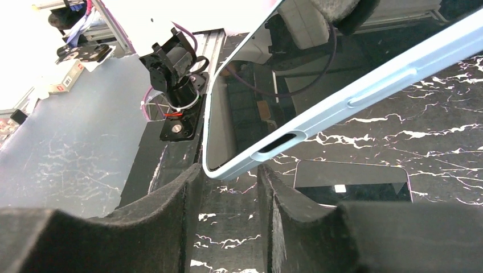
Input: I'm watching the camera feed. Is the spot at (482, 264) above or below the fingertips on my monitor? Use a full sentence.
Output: The spot at (482, 264) appears below the fingertips in the shot.
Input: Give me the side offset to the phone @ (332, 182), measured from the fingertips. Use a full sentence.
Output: Lining my fingers up with the phone @ (332, 182) takes a sideways move of 139 mm to the right.
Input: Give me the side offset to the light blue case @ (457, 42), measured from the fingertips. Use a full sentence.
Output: Lining my fingers up with the light blue case @ (457, 42) takes a sideways move of 54 mm to the right.
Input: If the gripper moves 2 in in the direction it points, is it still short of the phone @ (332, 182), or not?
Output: yes
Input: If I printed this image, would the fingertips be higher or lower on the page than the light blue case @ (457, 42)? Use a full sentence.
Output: In the image, the fingertips appear lower than the light blue case @ (457, 42).
